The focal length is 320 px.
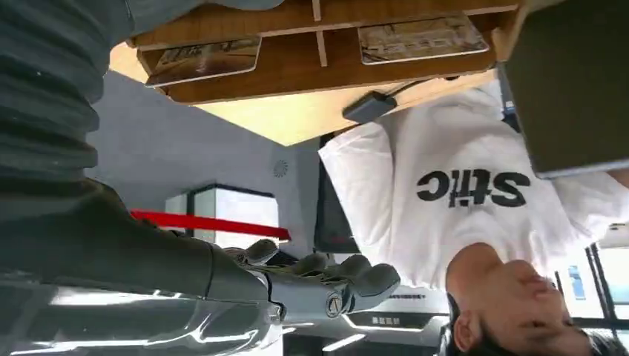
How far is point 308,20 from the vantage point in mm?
159

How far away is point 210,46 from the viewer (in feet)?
0.539

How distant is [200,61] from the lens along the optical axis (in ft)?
0.521

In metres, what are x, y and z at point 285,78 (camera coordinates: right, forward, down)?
(-0.018, 0.192, -0.061)

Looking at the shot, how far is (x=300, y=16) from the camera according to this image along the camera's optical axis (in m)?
0.160

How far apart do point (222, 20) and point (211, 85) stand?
41 millimetres

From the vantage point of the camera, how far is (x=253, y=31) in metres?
0.162

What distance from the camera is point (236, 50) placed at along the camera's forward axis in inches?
6.28

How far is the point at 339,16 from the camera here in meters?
0.158

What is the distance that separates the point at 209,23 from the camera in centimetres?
16.5

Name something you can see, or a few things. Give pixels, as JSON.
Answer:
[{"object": "wooden divided tray", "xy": [297, 62]}, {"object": "light worktop", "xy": [297, 119]}]

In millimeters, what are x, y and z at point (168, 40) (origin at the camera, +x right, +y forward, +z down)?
(-76, 164, -72)

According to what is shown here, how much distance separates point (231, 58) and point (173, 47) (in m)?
0.037
